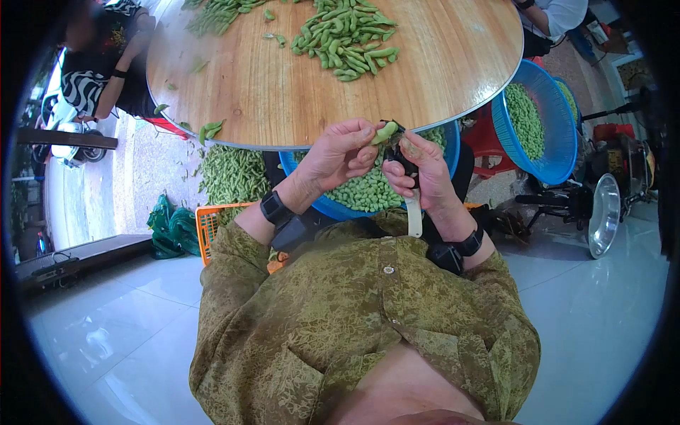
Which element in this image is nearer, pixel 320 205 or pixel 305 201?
pixel 305 201

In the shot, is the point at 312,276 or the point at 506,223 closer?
the point at 312,276

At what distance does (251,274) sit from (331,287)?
0.449 ft

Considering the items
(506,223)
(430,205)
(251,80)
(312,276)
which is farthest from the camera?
(506,223)

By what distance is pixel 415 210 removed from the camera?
1.002 feet

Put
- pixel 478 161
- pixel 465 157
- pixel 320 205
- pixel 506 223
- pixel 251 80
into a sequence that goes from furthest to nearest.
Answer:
pixel 478 161 → pixel 506 223 → pixel 465 157 → pixel 320 205 → pixel 251 80

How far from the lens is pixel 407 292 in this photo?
21.5cm

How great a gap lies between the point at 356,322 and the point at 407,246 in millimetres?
151

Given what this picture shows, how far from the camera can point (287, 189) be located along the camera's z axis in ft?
0.981

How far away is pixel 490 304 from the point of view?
8.02 inches

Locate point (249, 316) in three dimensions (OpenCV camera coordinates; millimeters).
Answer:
(-103, 122, 200)

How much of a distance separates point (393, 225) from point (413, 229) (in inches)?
3.63

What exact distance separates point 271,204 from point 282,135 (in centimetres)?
11.9

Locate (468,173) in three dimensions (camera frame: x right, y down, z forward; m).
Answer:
(0.386, -0.099, 0.591)

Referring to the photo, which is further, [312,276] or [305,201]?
[305,201]

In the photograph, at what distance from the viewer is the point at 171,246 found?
41.88 inches

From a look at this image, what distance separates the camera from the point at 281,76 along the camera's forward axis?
32.6cm

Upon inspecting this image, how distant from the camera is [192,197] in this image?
3.737ft

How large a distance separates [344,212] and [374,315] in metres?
0.317

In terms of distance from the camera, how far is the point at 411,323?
18.0 centimetres

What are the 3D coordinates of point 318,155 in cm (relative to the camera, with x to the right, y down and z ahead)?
(-3.2, -6.4, 27.5)

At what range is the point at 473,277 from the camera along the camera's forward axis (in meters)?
0.314

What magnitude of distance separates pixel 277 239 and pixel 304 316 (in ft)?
0.485
